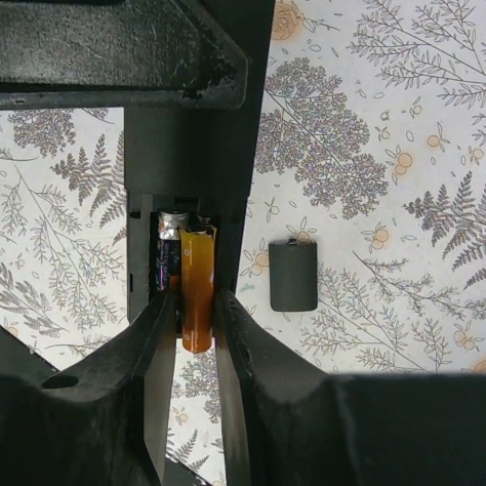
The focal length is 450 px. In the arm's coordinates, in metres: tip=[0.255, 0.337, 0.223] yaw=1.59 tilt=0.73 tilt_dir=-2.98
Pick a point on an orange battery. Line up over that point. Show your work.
Orange battery: pixel (200, 235)
Going straight down, the gripper lands at: (194, 299)
Error right in the picture ≈ 0.004 m
Error up in the picture ≈ 0.024 m
Picture right, in the arm's axes = (cos(yaw), sin(yaw)) = (cos(1.59), sin(1.59)) = (-0.019, 1.000)
Picture up, in the arm's axes = (-sin(yaw), cos(yaw)) = (-1.000, -0.019)
Move = error right × picture right + error up × picture up = 0.004 × (-0.019, 1.000) + 0.024 × (-1.000, -0.019) = (-0.024, 0.004) m
Goal = tip + move = (0.255, 0.337) + (-0.024, 0.004) = (0.231, 0.341) m
Length of the move = √((-0.024)² + 0.004²) = 0.024 m
Lined up to begin with (within 0.02 m)? 0.024 ≥ 0.02, so no
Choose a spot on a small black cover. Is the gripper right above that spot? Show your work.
Small black cover: pixel (293, 290)
Going straight down, the gripper lands at: (194, 299)
Error right in the picture ≈ 0.051 m
Error up in the picture ≈ -0.052 m, after correcting for the viewing angle (in raw pixels, the point is above the landing spot)
Picture right, in the arm's axes = (cos(yaw), sin(yaw)) = (cos(1.59), sin(1.59)) = (-0.019, 1.000)
Picture up, in the arm's axes = (-sin(yaw), cos(yaw)) = (-1.000, -0.019)
Move = error right × picture right + error up × picture up = 0.051 × (-0.019, 1.000) + (-0.052) × (-1.000, -0.019) = (0.051, 0.052) m
Goal = tip + move = (0.255, 0.337) + (0.051, 0.052) = (0.306, 0.389) m
Length of the move = √(0.051² + 0.052²) = 0.073 m
Lined up (within 0.02 m)? 0.073 ≥ 0.02, so no
